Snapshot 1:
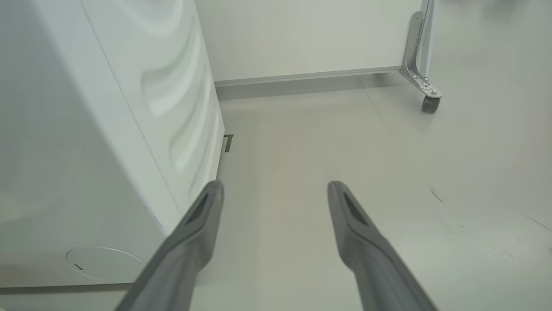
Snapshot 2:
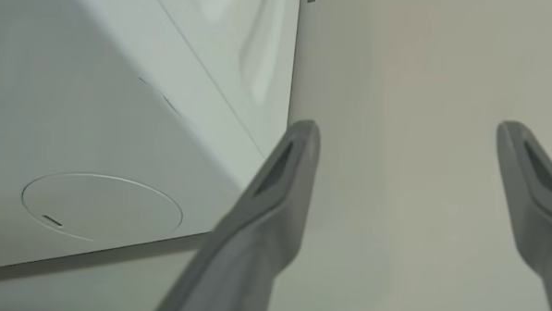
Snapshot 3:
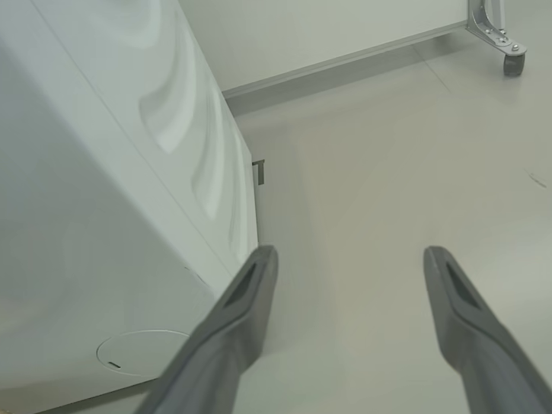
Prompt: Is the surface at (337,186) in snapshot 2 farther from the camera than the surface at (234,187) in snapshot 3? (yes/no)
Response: no

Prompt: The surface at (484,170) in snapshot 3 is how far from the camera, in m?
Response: 0.612 meters

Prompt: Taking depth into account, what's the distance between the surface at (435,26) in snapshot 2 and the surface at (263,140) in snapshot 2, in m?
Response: 0.291 meters

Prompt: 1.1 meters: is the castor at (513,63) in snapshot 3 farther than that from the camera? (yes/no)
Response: no

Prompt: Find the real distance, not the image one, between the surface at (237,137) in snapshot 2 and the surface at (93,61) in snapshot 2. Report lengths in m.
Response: 0.129 meters

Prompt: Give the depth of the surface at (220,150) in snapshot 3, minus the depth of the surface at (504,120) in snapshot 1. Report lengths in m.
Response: -0.143 meters

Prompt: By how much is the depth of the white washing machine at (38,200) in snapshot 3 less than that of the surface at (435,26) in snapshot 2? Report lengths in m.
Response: 0.255 meters

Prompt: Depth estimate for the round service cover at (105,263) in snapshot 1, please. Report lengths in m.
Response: 0.360 meters

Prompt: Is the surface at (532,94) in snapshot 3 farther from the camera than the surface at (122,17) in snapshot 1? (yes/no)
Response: yes

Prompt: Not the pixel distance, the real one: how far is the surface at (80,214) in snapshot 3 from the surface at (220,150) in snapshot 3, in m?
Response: 0.332 meters

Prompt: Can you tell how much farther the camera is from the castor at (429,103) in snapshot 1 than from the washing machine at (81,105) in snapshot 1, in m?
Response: 0.594 meters

